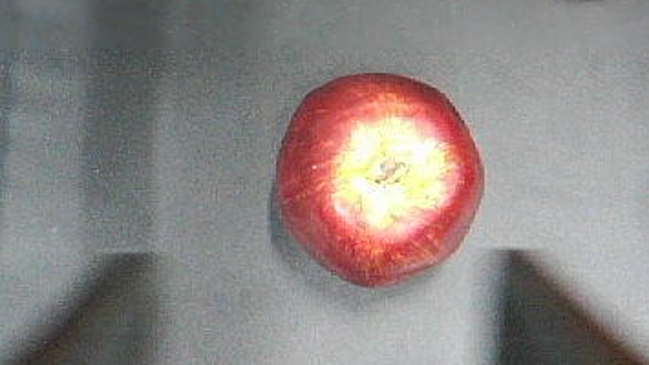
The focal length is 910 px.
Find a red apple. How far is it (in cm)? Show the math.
Location: (381, 174)
Opposite edges: (329, 82), (422, 268)
Apparent size = √((422 − 329)² + (268 − 82)²) = 208 px
Actual size ≈ 7.0 cm
Distance from the camera = focal length × actual size / apparent size = 910 × 7.0 / 208 = 30.6 cm
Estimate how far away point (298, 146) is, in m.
0.306
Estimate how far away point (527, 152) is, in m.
0.365
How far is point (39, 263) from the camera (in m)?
0.365
